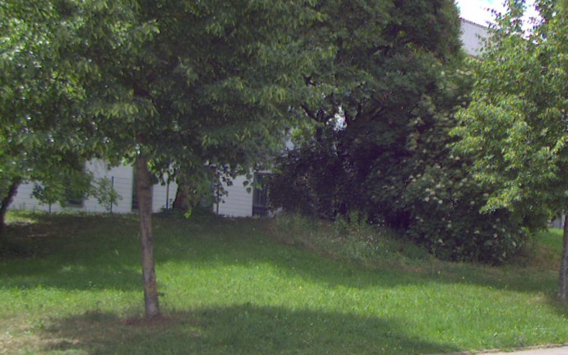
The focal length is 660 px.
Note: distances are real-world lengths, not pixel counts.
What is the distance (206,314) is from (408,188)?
12133mm

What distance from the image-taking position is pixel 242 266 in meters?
14.6

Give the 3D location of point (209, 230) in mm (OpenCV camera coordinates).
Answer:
(-2130, 1482, 18961)

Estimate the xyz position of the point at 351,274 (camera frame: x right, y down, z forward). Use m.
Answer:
(1.55, 2.13, 15.06)

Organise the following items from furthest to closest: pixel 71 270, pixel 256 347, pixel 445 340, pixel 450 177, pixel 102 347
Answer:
pixel 450 177, pixel 71 270, pixel 445 340, pixel 256 347, pixel 102 347

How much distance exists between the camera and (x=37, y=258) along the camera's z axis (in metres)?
15.1

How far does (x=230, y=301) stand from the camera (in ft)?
34.8

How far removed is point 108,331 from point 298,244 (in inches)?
413

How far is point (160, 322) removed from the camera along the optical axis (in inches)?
338

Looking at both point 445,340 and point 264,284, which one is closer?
point 445,340

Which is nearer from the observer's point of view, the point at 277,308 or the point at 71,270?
the point at 277,308

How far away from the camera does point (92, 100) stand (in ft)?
23.7

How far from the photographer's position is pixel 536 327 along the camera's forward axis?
9.88 m

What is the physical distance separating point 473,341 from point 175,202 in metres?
15.4

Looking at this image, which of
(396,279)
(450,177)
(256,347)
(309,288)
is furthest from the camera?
(450,177)

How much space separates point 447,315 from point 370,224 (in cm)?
1111

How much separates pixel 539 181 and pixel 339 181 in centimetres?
1170

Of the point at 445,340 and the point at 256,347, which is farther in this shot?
the point at 445,340

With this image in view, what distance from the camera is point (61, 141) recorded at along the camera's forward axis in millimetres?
7405

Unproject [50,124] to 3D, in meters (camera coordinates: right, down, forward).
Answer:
(-2.72, -0.58, 7.88)

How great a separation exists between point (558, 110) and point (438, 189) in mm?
6695

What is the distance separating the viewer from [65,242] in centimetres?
1695

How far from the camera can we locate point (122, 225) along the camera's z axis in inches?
745
